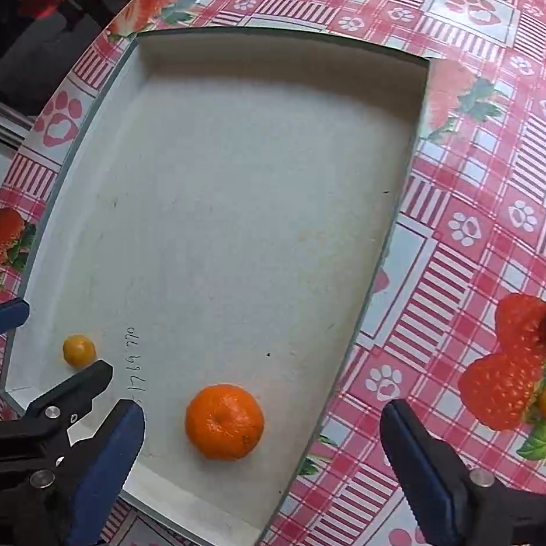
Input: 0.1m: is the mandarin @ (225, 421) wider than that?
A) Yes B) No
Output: B
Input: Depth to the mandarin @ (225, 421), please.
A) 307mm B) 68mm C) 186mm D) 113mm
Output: C
